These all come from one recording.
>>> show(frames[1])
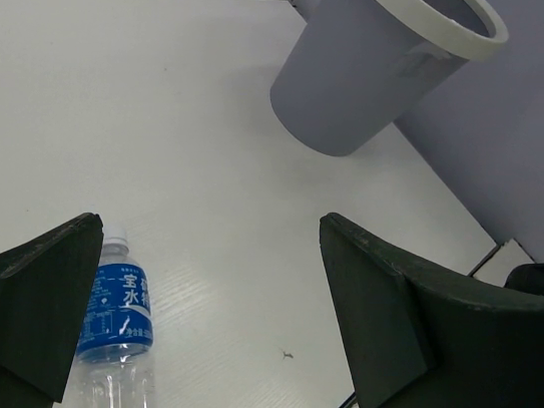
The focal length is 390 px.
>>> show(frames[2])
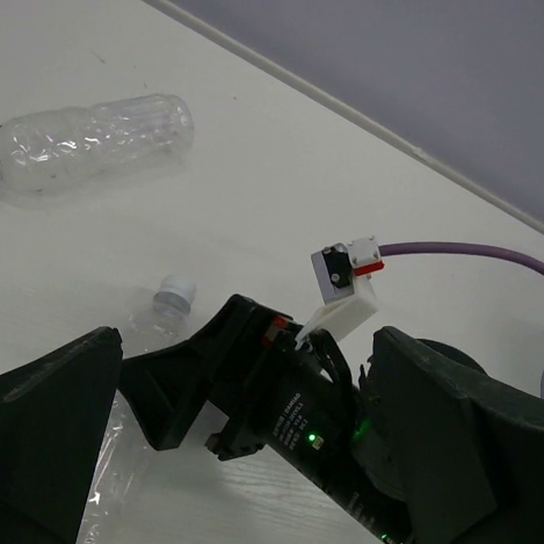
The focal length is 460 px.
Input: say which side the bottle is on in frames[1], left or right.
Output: left
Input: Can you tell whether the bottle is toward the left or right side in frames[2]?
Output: left
